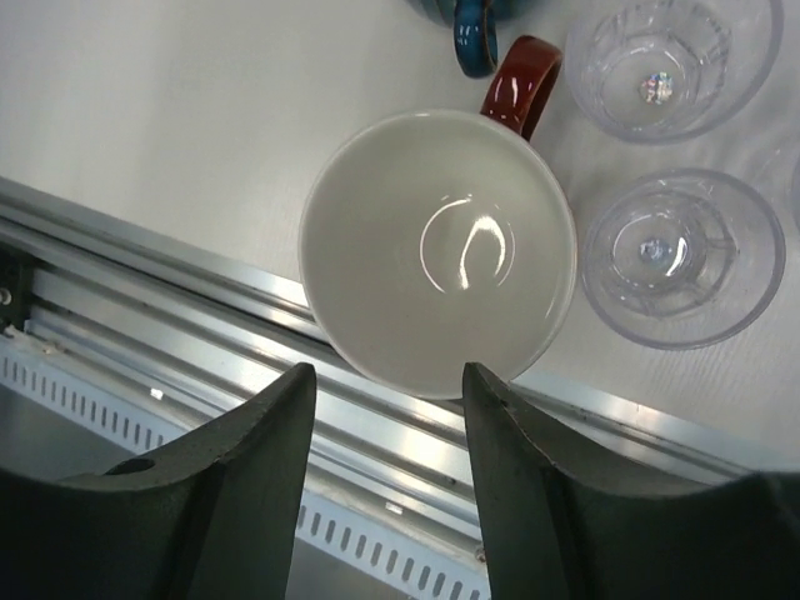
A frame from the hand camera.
**Question:** To grasp the big red cup at [438, 250], what opening width is needed? Round it.
**Answer:** Roughly 11 centimeters

**Question:** What is the depth value of the aluminium rail at [150, 313]? Round it.
**Answer:** Roughly 34 centimeters

**Question:** Which is at less depth: the big red cup at [438, 250] or the dark-blue cup at [473, 31]?
**Answer:** The dark-blue cup

